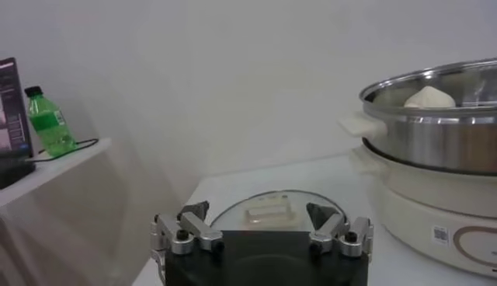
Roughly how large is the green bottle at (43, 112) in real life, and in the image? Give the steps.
True span ~ 16.5 cm
Edge pixels: (31, 87), (63, 153)
Span in pixels = sqrt((63 - 31)**2 + (153 - 87)**2) = 73 px
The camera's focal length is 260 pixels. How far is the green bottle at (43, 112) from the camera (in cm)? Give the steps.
Depth = focal length * true span / span in pixels = 260 * 16.5 / 73 = 58.8 cm
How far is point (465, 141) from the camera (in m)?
0.262
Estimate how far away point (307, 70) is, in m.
0.655
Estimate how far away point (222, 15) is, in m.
0.641
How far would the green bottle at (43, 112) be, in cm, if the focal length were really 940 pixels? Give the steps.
Depth = focal length * true span / span in pixels = 940 * 16.5 / 73 = 212.5 cm
